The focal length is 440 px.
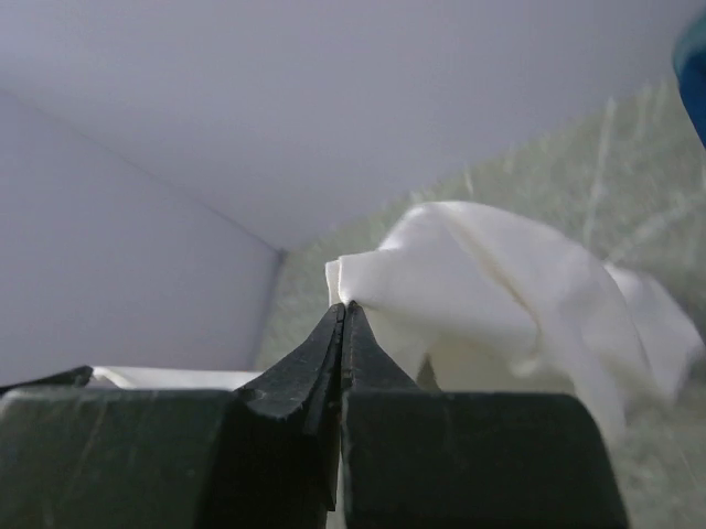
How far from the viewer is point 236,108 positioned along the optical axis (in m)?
0.754

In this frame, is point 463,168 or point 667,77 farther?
point 463,168

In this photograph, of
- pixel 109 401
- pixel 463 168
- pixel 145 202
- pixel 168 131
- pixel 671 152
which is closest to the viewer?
pixel 109 401

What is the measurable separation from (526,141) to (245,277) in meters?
0.713

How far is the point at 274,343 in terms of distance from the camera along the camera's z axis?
93.8cm

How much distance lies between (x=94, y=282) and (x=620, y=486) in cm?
88.3

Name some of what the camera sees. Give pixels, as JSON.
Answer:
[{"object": "fabric", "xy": [487, 274]}]

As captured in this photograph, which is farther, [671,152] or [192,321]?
[192,321]

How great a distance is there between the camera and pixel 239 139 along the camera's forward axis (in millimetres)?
819

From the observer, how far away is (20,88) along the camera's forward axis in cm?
79.6

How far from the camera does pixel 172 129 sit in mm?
825

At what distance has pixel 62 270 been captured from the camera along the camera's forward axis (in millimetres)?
792

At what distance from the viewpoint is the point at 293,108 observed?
2.405ft

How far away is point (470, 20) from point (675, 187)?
0.324 m

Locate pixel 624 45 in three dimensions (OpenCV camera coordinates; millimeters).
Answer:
(342, -282, 557)

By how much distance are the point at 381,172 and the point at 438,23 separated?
30.9cm

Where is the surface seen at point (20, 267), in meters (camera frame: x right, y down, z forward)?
(-0.594, 0.009, 0.746)

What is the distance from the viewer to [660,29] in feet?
1.749
